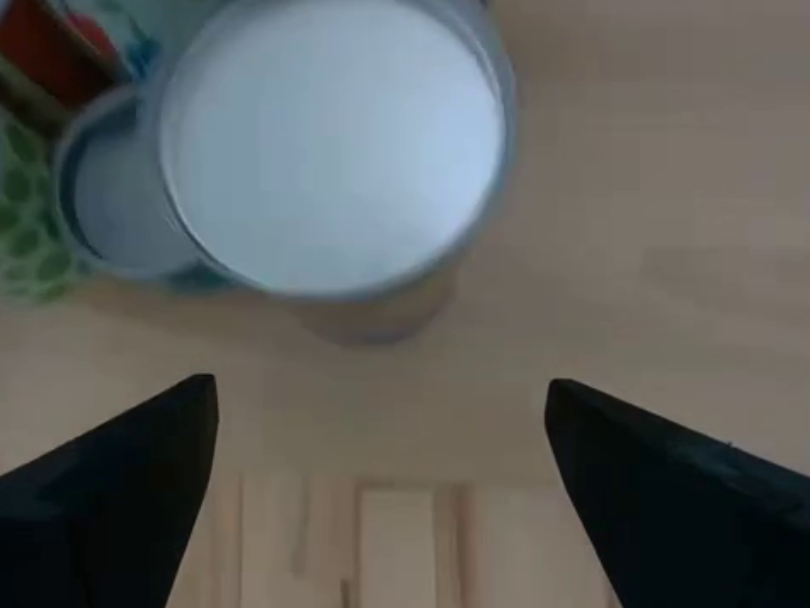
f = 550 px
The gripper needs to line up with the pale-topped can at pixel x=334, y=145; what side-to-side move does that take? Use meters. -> 0.012 m to the left
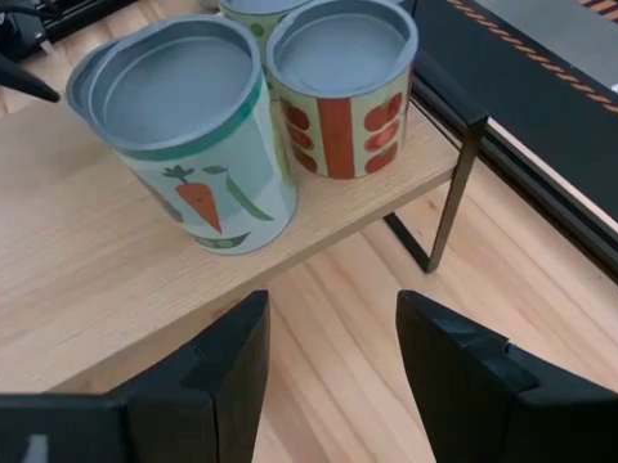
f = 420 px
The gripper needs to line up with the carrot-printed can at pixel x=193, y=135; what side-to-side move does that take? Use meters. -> 0.044 m to the left
